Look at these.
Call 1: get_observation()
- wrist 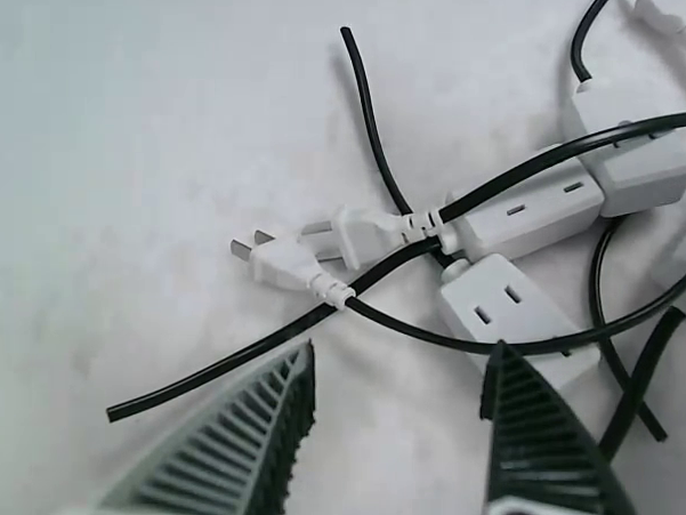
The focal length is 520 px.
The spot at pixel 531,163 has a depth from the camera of 161mm.
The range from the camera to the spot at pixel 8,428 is 179mm.
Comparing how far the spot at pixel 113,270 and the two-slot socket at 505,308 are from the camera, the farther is the spot at pixel 113,270.
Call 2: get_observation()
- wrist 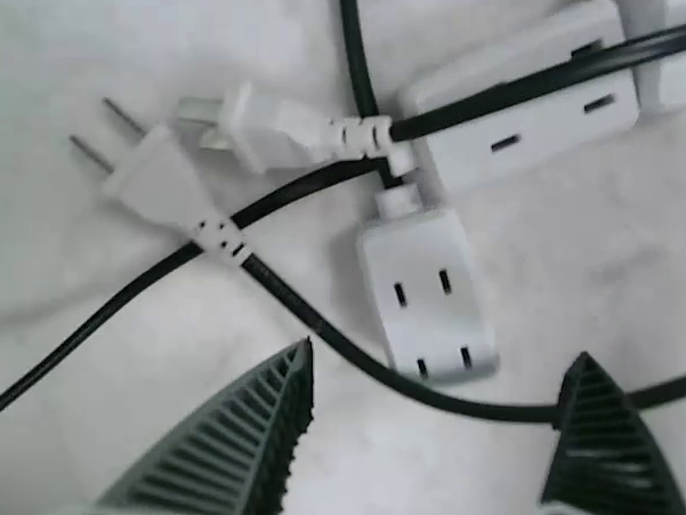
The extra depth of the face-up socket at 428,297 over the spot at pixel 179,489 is 42mm.
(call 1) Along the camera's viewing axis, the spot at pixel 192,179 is 204mm out.
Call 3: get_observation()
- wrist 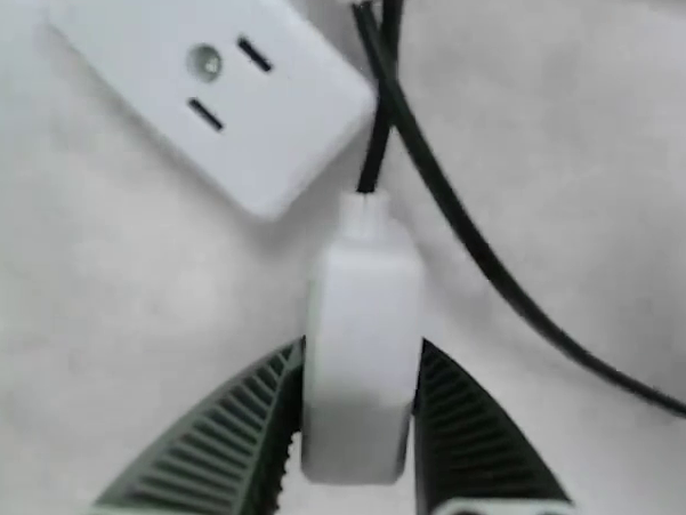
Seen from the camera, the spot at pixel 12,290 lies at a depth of 105mm.
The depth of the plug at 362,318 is 93mm.
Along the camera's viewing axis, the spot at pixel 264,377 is 108mm out.
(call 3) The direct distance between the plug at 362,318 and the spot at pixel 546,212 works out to 42mm.
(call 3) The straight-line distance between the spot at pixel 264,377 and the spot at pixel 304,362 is 9mm.
